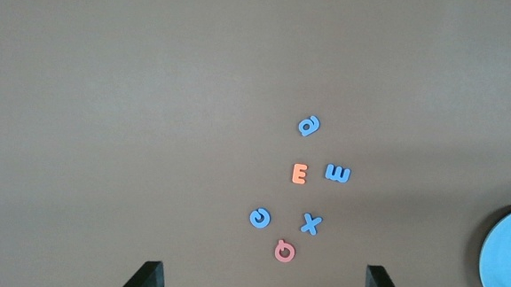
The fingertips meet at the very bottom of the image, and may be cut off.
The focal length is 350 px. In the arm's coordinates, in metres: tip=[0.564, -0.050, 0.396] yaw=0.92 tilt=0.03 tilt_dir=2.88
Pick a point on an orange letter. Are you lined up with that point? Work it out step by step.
Orange letter: pixel (298, 174)
Where the gripper would land: (284, 175)
Gap right in the image ~ 0.023 m
Gap up in the image ~ 0.001 m
Image right, in the arm's axes = (cos(yaw), sin(yaw)) = (cos(0.92), sin(0.92)) = (0.606, 0.796)
Image up, in the arm's axes = (-sin(yaw), cos(yaw)) = (-0.796, 0.606)
Move = gap right * image right + gap up * image up = 0.023 * (0.606, 0.796) + 0.001 * (-0.796, 0.606) = (0.013, 0.019) m
New position = tip + move = (0.564, -0.050) + (0.013, 0.019) = (0.577, -0.031) m
Distance to move = sqrt(0.013**2 + 0.019**2) = 0.023 m
Lined up (within 0.02 m)? 0.023 >= 0.02, so no
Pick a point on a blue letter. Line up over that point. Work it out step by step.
Blue letter: pixel (335, 174)
Where the gripper would land: (284, 175)
Gap right in the image ~ 0.084 m
Gap up in the image ~ 0.001 m
Image right, in the arm's axes = (cos(yaw), sin(yaw)) = (cos(0.92), sin(0.92)) = (0.606, 0.796)
Image up, in the arm's axes = (-sin(yaw), cos(yaw)) = (-0.796, 0.606)
Move = gap right * image right + gap up * image up = 0.084 * (0.606, 0.796) + 0.001 * (-0.796, 0.606) = (0.050, 0.067) m
New position = tip + move = (0.564, -0.050) + (0.050, 0.067) = (0.614, 0.017) m
Distance to move = sqrt(0.050**2 + 0.067**2) = 0.084 m
Lined up to begin with (within 0.02 m)? 0.084 >= 0.02, so no
